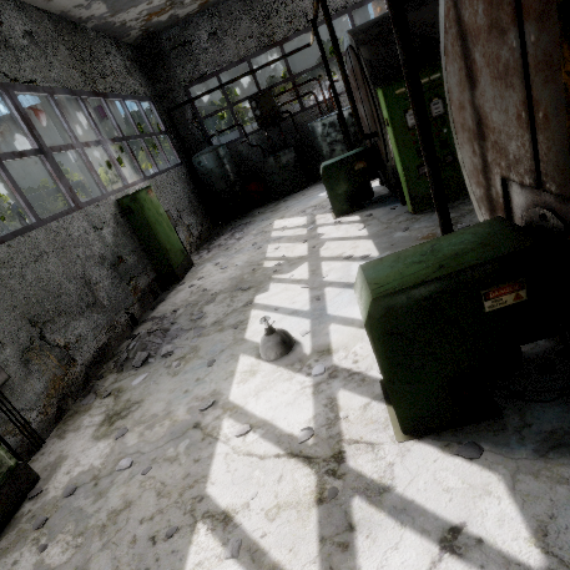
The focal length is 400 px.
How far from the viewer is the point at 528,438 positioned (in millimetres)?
2825

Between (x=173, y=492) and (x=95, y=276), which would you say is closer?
(x=173, y=492)

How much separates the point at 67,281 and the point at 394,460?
6590 millimetres

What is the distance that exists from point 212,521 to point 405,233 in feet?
19.4

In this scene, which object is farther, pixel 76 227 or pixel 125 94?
pixel 125 94

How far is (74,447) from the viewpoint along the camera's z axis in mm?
5189

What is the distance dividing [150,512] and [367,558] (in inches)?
84.3

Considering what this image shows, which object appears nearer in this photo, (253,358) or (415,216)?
(253,358)

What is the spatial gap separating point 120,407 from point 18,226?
201 ft

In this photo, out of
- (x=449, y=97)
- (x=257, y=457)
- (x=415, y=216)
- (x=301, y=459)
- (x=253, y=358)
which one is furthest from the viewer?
(x=415, y=216)

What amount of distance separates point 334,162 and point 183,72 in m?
9.17

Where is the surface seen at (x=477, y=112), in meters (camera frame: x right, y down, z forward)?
(1.65, -1.46, 3.50)

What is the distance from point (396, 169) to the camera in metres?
8.82

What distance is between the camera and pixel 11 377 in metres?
5.55

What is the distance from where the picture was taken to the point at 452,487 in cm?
271

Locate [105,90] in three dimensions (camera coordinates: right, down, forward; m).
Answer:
(-5.02, -5.40, 11.65)

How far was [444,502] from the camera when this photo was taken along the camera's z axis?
2635 millimetres

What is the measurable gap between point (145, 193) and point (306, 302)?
248 inches

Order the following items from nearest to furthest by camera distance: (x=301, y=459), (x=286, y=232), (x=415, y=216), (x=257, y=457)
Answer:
1. (x=301, y=459)
2. (x=257, y=457)
3. (x=415, y=216)
4. (x=286, y=232)

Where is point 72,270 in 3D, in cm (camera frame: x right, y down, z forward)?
(-397, -25, 758)

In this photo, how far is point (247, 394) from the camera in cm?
473

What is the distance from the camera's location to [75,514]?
13.1 ft

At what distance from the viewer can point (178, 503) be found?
3.57 m
